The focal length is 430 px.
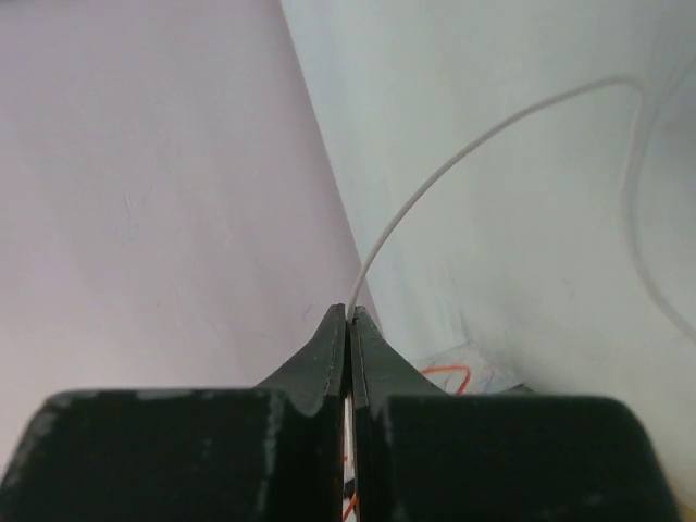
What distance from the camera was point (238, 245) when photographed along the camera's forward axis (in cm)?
73.8

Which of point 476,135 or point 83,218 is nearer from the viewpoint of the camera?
point 476,135

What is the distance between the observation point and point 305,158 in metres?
0.736

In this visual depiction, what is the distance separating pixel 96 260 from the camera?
68.6 cm

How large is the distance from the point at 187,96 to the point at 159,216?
20.0 centimetres

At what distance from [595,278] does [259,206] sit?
598mm

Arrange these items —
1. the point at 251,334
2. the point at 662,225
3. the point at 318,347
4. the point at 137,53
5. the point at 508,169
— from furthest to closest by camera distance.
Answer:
1. the point at 251,334
2. the point at 137,53
3. the point at 508,169
4. the point at 662,225
5. the point at 318,347

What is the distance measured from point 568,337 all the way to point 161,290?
64.8cm

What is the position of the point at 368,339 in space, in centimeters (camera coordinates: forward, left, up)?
(10.5, -0.5, -2.0)

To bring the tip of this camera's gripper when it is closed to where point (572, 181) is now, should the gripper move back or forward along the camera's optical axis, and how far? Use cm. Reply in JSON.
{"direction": "forward", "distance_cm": 5.9}

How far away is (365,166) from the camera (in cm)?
53.2

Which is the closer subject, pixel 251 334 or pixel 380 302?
pixel 380 302

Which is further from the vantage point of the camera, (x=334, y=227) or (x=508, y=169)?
(x=334, y=227)

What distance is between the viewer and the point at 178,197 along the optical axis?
0.700 metres

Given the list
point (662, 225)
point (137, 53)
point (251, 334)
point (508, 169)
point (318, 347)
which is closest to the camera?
point (318, 347)

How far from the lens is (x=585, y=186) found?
0.201m

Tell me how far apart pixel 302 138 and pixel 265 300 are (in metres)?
0.293

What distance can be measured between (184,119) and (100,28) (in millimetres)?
167

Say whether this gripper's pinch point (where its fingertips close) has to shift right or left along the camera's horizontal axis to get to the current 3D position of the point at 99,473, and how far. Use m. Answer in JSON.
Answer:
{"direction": "left", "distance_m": 0.016}

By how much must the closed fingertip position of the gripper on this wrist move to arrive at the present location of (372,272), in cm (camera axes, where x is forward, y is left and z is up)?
(54.4, -4.1, -0.5)

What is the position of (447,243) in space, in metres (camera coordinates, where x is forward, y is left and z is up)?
(0.376, -0.088, 0.014)

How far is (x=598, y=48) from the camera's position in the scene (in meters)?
0.170

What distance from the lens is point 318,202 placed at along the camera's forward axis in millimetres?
755

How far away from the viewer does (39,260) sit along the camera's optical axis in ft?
2.184

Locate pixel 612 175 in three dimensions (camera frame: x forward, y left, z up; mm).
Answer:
(185, -117, 37)

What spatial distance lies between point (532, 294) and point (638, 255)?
0.095 m

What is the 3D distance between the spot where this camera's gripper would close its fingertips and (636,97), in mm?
139
